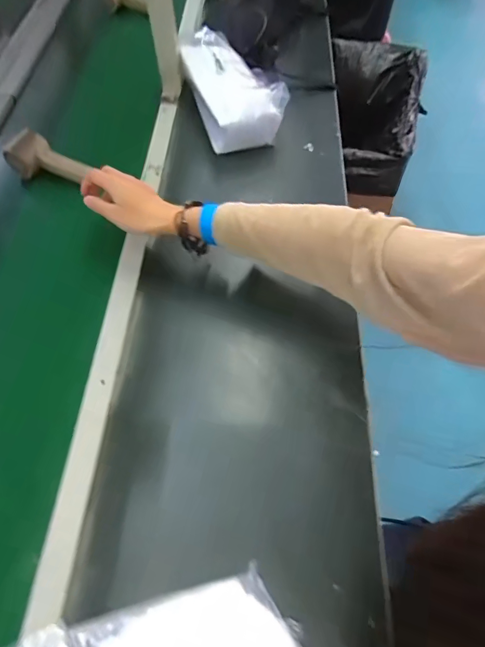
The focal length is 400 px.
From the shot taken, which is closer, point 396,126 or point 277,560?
point 277,560

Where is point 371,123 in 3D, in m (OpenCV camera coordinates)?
(0.371, -0.573, 1.216)

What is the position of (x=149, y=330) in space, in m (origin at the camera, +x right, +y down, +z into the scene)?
(-0.121, 0.010, 0.517)

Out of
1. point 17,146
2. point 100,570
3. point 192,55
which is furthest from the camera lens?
point 192,55

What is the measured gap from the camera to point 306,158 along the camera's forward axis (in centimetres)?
73.8

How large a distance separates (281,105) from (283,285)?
31.8 cm

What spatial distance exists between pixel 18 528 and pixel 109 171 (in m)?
0.449

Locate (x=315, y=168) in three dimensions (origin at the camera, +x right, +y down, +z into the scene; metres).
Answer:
(0.129, -0.274, 0.739)

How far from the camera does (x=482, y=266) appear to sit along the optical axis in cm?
30.1

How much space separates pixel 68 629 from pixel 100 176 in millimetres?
507

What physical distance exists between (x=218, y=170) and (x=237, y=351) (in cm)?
35.2

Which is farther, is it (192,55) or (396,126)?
(396,126)

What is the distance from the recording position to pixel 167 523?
0.472 meters

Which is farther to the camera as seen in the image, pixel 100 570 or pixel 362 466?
pixel 362 466

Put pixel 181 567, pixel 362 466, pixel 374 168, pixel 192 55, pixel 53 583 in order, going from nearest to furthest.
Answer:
pixel 53 583 → pixel 181 567 → pixel 362 466 → pixel 192 55 → pixel 374 168

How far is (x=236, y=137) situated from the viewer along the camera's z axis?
0.697 m

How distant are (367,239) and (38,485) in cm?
46.2

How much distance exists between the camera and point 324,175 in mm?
740

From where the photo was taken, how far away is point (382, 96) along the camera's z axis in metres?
1.201

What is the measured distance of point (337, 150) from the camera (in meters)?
0.740

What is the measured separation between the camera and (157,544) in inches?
17.83

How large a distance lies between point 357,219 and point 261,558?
0.403 metres

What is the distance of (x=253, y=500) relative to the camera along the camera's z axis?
1.670ft
